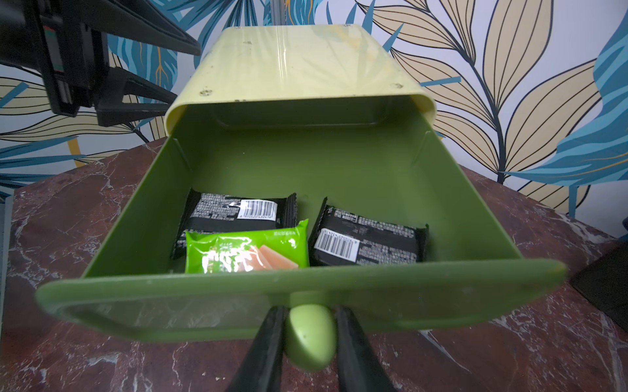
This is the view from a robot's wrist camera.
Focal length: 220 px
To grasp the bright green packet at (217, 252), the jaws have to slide left.
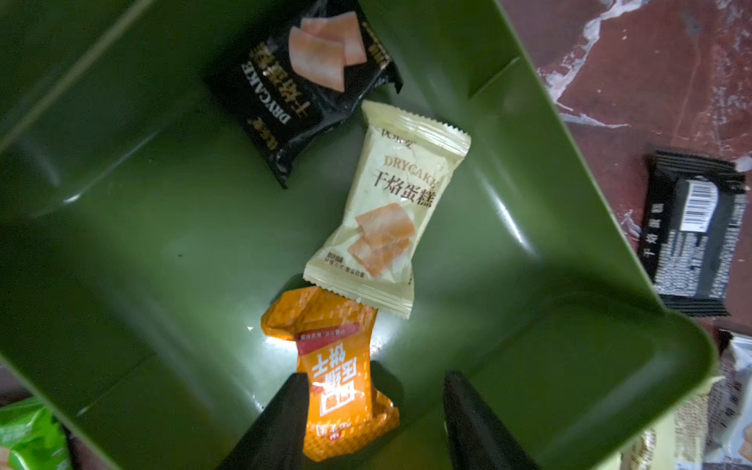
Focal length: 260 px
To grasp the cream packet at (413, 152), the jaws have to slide right.
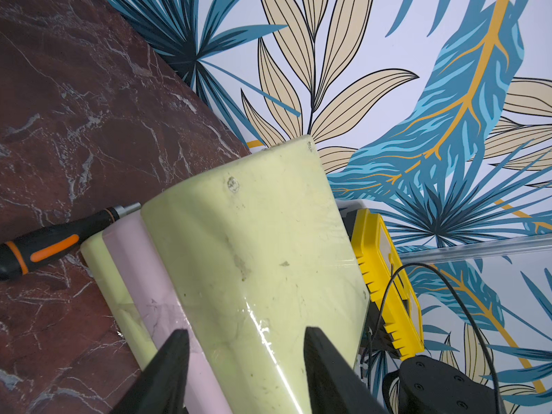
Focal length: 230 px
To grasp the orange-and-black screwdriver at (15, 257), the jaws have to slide left.
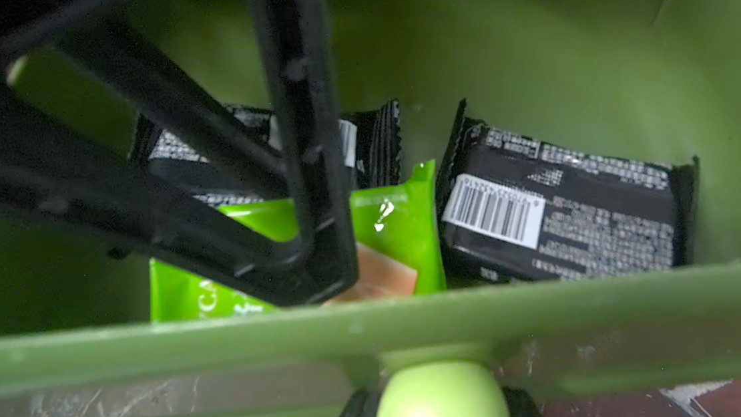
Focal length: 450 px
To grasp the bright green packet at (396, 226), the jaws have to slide left.
